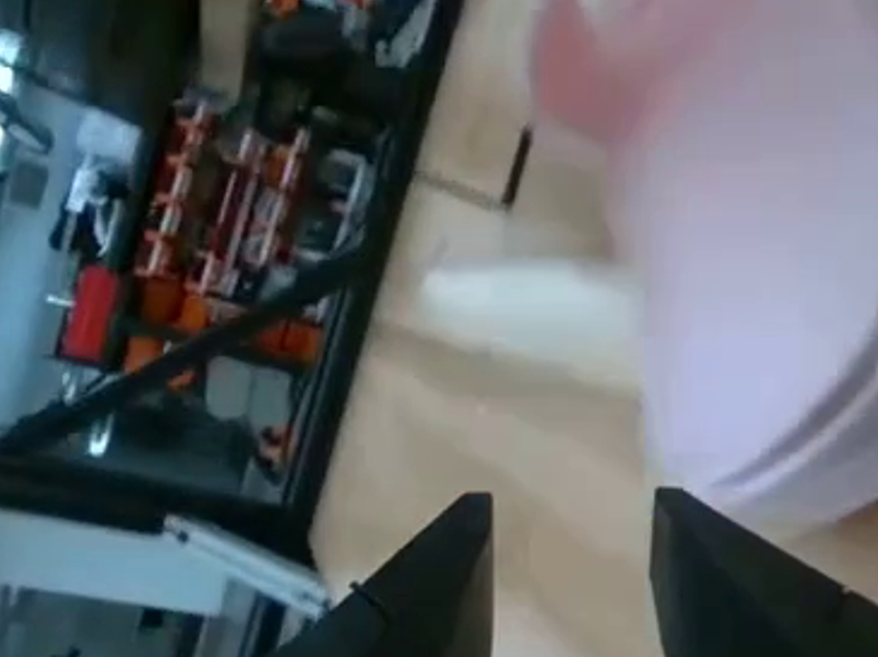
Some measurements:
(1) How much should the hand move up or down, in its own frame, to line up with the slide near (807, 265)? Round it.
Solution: 3 centimeters up.
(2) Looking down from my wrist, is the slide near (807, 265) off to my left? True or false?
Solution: False.
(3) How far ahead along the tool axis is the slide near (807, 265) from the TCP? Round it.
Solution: 3 centimeters.
